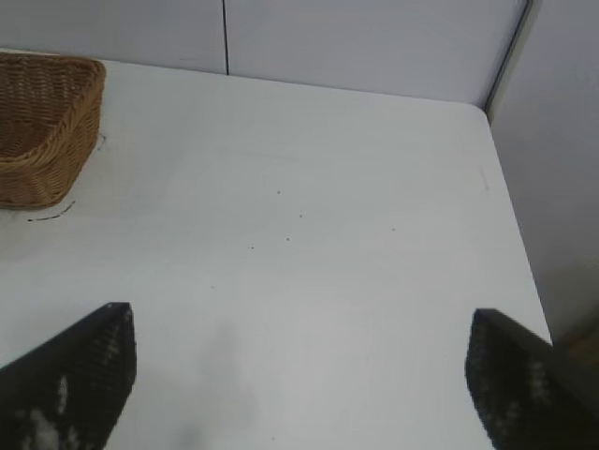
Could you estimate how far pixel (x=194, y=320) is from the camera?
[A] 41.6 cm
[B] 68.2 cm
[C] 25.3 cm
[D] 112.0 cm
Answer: A
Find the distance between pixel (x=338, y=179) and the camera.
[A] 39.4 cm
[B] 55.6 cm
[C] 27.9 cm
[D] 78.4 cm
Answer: B
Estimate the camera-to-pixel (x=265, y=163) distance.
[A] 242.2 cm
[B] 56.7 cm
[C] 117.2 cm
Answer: B
